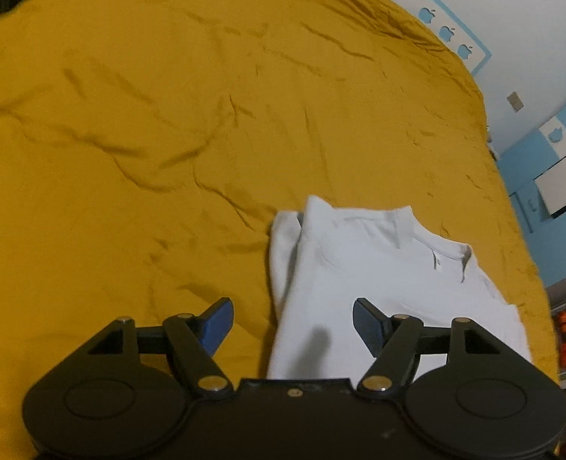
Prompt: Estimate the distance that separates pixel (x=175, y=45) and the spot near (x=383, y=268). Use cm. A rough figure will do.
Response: 34 centimeters

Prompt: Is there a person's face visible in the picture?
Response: No, no face is visible.

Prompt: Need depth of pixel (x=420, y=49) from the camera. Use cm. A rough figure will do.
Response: 102 centimeters

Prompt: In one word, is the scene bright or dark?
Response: Bright

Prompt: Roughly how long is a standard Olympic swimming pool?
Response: 50 metres

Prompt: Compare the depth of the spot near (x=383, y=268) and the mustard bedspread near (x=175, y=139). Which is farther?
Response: the spot near (x=383, y=268)

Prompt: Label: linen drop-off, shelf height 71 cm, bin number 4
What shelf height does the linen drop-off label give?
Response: The label gives a shelf height of 71 cm.

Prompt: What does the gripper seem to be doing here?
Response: It seems to be reaching for a piece of white cloth, perhaps to pick it up or fold it.

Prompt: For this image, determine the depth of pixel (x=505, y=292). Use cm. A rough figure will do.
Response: 39 centimeters

